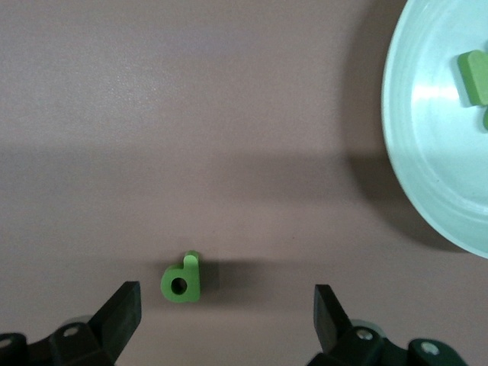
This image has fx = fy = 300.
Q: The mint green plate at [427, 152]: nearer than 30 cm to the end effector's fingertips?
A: Yes.
